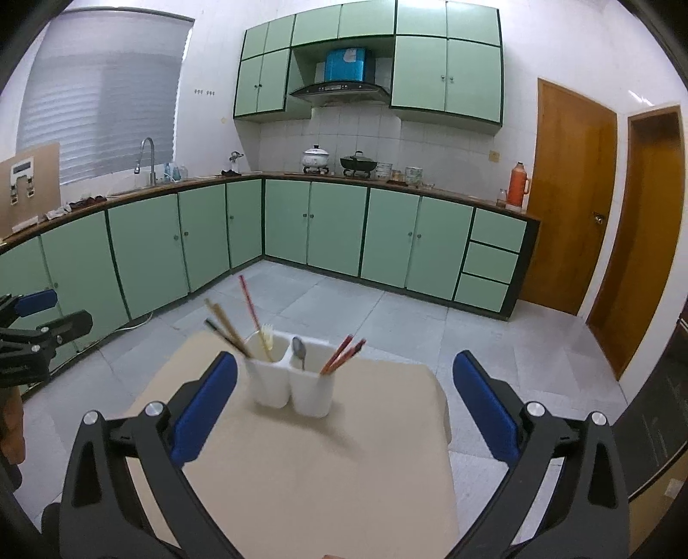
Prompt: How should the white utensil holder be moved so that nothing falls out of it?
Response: Keep it upright and steady

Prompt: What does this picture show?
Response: A kitchen with green cabinets and a tiled floor, seen past black and blue gripper fingers over a table with a utensil holder on it.

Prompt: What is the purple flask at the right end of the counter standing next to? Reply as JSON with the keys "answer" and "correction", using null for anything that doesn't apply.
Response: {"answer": null, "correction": "The flask at the right end of the counter is orange-red, not purple."}

Prompt: From the camera, how far is point (x=247, y=74) in m? Round it.
Response: The depth is 1.8 meters.

Prompt: Estimate the true distance between point (x=455, y=116) and the beige table @ (x=345, y=473). Answer in m. Round it.
Response: approx 1.9 meters

Prompt: Please tell me the depth of the beige table @ (x=345, y=473) as seen from the camera. Answer in m. Round it.
Response: Looks like 0.3 meters.

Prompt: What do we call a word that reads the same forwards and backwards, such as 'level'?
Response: It is called a palindrome.

